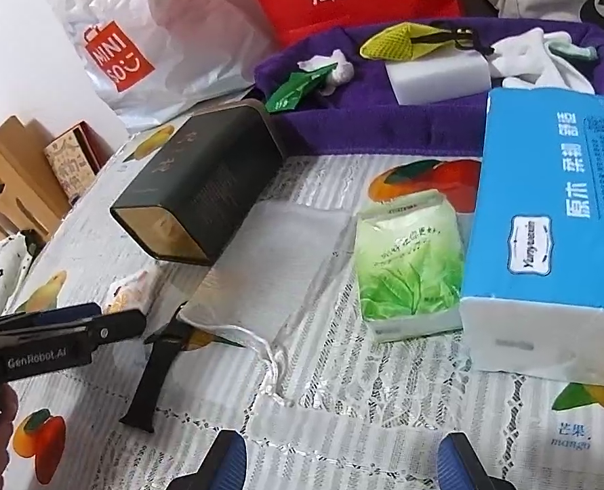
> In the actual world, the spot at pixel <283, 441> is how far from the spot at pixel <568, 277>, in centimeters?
roughly 14.1 centimeters
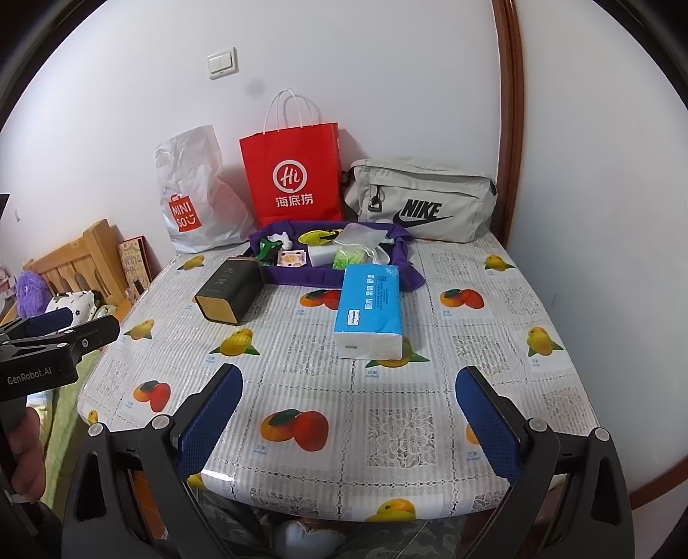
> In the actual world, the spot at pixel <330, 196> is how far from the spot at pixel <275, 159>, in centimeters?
roughly 16.5 centimeters
